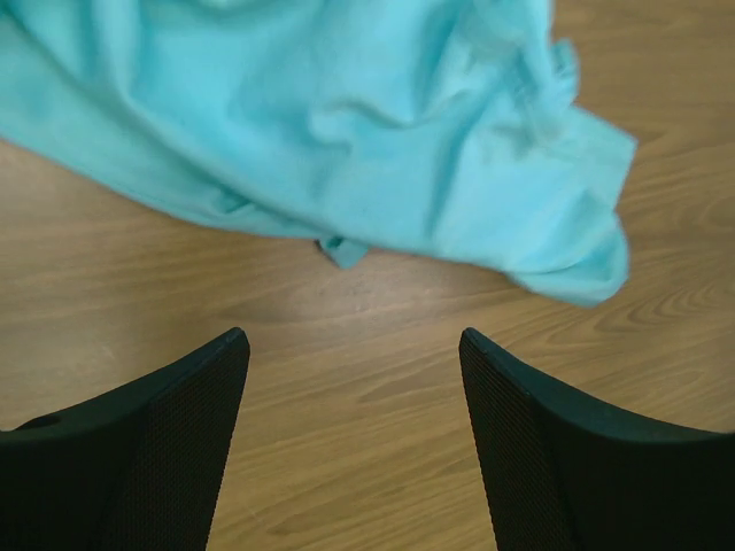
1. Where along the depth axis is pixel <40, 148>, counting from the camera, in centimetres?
roughly 18 centimetres
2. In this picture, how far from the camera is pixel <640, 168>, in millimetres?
roughly 318 millimetres
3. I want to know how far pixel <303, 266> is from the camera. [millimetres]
roughly 235 millimetres
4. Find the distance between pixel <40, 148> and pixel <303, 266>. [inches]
roughly 5 inches
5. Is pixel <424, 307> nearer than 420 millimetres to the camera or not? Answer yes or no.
yes
